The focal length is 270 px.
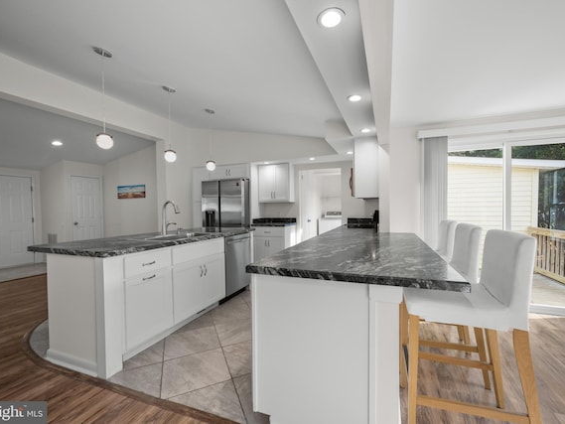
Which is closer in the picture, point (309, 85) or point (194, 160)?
point (309, 85)

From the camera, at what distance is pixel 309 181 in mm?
5570

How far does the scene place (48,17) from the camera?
2.18m

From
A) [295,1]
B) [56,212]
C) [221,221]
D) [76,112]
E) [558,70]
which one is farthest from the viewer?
[56,212]

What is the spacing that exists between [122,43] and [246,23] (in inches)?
49.4

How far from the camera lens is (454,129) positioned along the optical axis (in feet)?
9.64

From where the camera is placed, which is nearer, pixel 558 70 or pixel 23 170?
pixel 558 70

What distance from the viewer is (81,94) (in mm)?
3456

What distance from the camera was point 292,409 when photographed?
1333mm

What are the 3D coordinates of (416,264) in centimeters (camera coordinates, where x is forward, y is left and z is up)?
(134, -69, -27)

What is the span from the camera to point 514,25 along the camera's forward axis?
4.56 feet

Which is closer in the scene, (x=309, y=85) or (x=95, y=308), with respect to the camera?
(x=95, y=308)

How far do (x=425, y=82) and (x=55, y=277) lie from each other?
3.27 metres

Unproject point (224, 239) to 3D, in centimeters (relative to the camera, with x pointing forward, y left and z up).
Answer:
(326, 68, -33)

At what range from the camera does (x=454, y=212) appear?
3.28 meters

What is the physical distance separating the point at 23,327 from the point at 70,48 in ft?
9.07

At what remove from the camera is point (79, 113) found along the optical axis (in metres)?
3.46

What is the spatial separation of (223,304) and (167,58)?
8.94 ft

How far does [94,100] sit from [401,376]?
4.52 meters

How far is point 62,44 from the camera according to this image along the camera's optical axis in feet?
8.28

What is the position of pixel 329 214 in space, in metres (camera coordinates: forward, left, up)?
(6.24, -1.12, -0.07)

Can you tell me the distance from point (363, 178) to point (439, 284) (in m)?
2.65

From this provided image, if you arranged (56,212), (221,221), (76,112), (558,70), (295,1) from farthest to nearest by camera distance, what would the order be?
(56,212) > (221,221) > (76,112) > (558,70) > (295,1)
